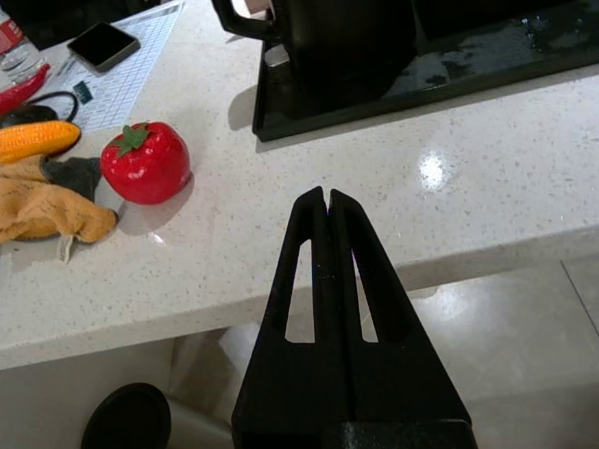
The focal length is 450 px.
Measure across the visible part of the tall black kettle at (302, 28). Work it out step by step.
Actual size ~ 19.4 cm
Endpoints: (224, 28), (414, 28)
Size in the image = 414 - 224 = 190 px
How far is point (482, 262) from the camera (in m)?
0.32
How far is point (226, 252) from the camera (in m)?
0.38
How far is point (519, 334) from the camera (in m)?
1.10
